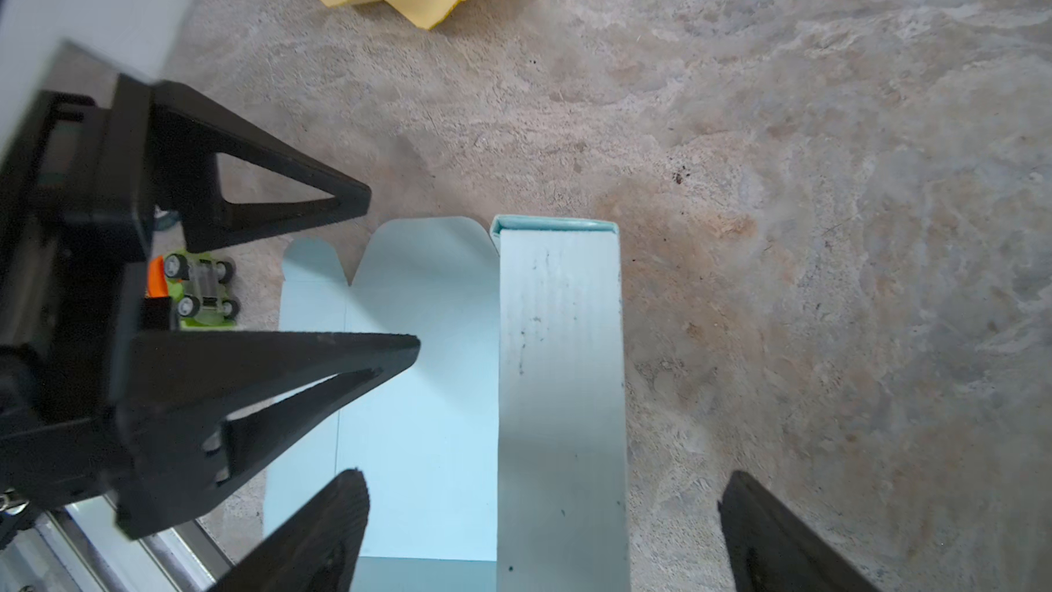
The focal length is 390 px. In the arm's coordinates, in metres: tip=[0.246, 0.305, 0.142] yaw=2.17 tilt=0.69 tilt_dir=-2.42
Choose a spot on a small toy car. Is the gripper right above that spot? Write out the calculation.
Small toy car: pixel (198, 288)
Spot straight below the gripper: (537, 472)
Offset right in the picture ≈ -0.202 m
Offset up in the picture ≈ 0.069 m
Picture right, in the arm's axes = (cos(yaw), sin(yaw)) = (cos(2.17), sin(2.17)) = (-0.564, 0.826)
Picture up, in the arm's axes = (-sin(yaw), cos(yaw)) = (-0.826, -0.564)
Move = offset right * picture right + offset up * picture up = -0.202 * (-0.564, 0.826) + 0.069 * (-0.826, -0.564) = (0.057, -0.206) m
New position = tip + move = (0.246, 0.305) + (0.057, -0.206) = (0.303, 0.099) m
Distance to move = sqrt(0.057^2 + (-0.206)^2) = 0.214 m
Lined up (within 0.02 m)? 0.214 >= 0.02, so no
